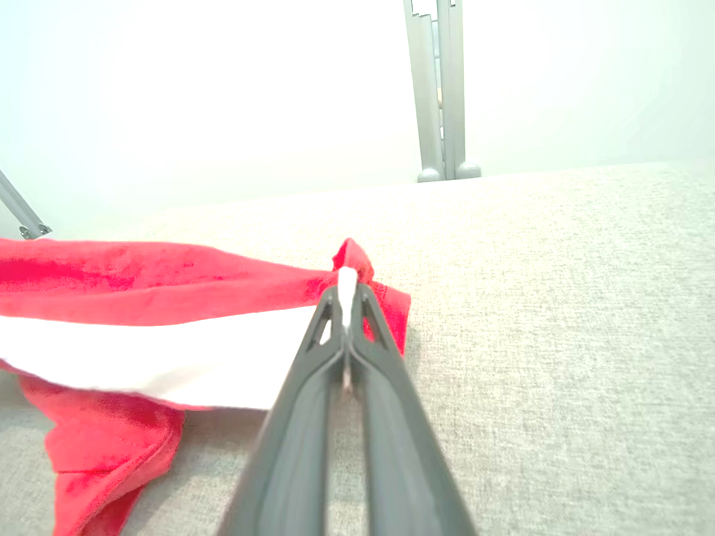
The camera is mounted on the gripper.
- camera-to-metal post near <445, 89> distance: 22.5 inches.
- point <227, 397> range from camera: 5.1 inches.
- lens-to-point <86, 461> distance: 5.8 inches.
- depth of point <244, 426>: 6.9 inches.
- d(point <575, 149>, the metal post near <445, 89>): 8.9 inches.
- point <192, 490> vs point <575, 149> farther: Point <575, 149>.
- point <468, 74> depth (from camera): 21.8 inches.
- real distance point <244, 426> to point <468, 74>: 22.5 inches.
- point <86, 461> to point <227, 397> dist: 3.2 inches.
